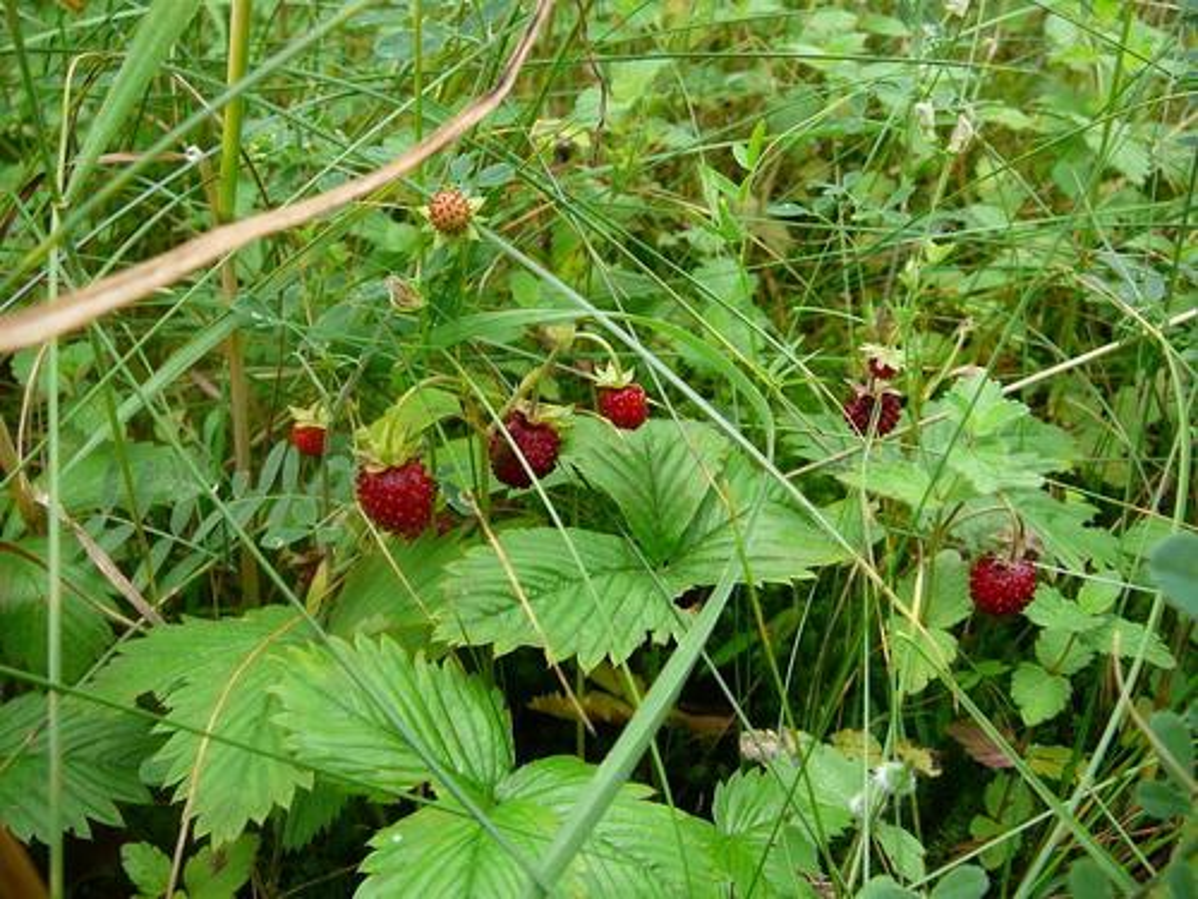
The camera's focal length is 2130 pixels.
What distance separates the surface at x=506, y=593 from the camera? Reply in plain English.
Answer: Somewhere near 13.7 inches.
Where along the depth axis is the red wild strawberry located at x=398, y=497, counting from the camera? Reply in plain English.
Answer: Maybe 13.6 inches.
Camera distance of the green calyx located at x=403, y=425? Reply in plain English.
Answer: Close to 13.8 inches.
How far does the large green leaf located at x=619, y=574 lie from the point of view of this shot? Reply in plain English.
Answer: 14.2 inches, roughly.
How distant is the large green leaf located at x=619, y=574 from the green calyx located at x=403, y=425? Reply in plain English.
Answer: Just about 1.8 inches.
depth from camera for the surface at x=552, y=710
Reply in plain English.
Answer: The surface at x=552, y=710 sits about 15.0 inches away.
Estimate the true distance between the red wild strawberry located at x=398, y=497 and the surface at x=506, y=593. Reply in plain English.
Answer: Around 0.9 inches, point to point.
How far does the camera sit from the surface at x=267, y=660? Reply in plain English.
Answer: Depth: 13.8 inches.
